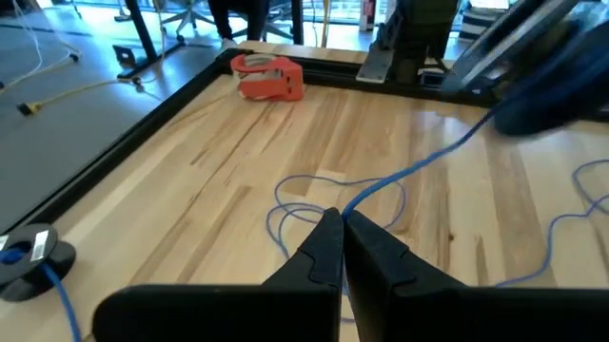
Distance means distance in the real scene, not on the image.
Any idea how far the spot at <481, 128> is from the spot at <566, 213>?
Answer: 6.8 in
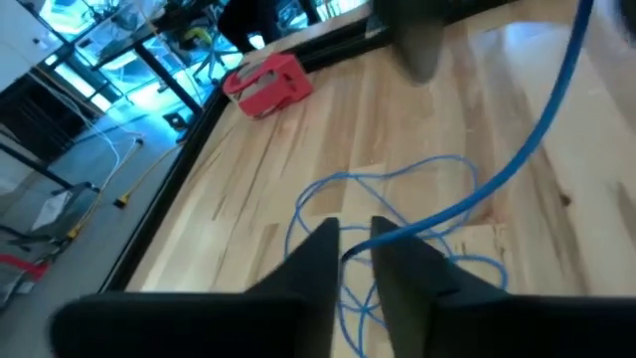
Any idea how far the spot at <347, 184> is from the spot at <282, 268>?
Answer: 9.9 in
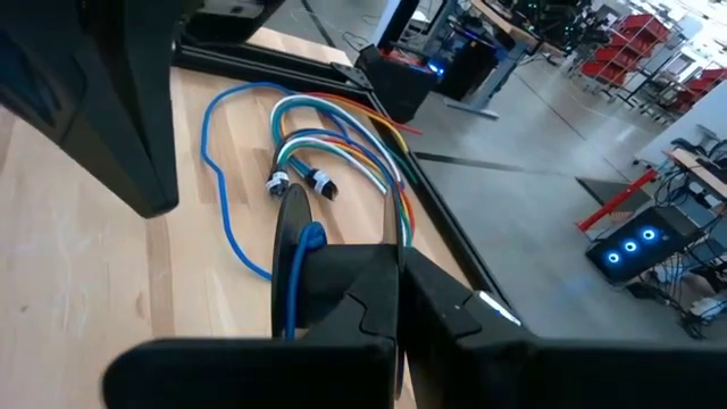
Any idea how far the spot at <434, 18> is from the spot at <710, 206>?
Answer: 100.5 in
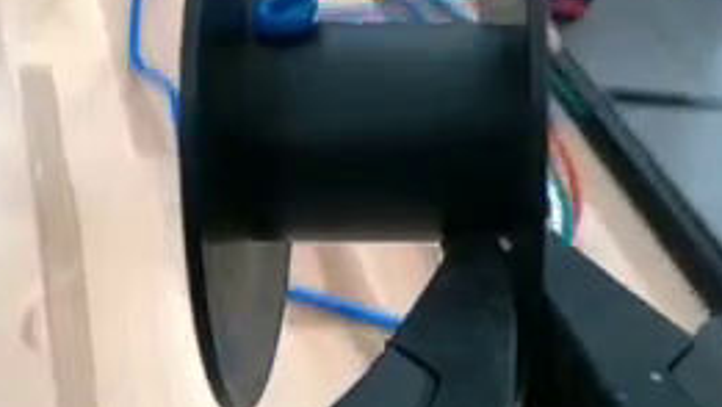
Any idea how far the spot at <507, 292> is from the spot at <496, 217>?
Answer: 1.6 in
